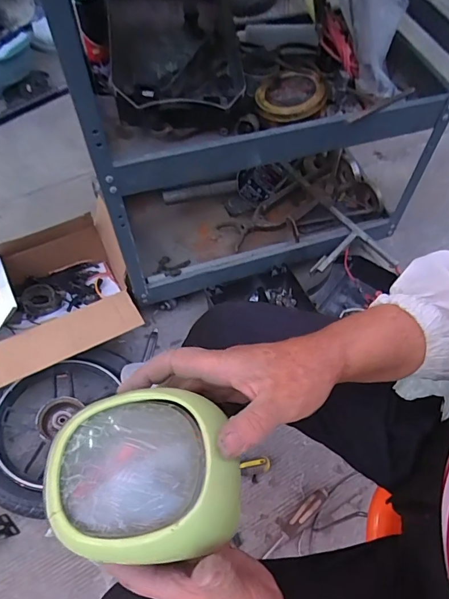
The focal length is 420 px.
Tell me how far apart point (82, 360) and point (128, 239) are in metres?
0.28

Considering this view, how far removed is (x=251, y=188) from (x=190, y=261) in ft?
0.89

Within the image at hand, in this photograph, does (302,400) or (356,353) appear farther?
(356,353)

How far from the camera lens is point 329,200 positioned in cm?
106.5

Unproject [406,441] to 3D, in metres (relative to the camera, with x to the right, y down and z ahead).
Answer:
(0.197, 0.157, 0.421)

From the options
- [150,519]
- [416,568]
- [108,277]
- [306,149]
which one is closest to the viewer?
[150,519]

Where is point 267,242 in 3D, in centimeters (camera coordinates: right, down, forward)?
(11.5, -12.7, 110.0)

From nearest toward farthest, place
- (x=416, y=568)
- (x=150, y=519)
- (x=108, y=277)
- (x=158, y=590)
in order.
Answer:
(x=150, y=519) < (x=158, y=590) < (x=416, y=568) < (x=108, y=277)

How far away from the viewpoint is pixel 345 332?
31.3 centimetres

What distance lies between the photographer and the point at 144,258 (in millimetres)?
1053

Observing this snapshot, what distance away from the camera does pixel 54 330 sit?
0.88m

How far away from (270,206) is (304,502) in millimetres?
755

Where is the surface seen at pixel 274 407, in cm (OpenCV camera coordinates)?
(3.4, 7.4, 26.2)

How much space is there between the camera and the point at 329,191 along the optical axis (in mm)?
1083

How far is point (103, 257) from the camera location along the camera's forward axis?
3.728 feet

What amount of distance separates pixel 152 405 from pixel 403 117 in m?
0.76

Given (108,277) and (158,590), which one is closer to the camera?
(158,590)

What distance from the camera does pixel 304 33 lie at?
940 millimetres

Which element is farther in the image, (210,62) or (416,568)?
(210,62)

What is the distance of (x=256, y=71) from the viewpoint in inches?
33.56

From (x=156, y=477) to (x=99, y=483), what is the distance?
0.03 meters

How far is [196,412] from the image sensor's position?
25.9cm

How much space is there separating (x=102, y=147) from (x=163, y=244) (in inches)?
17.01
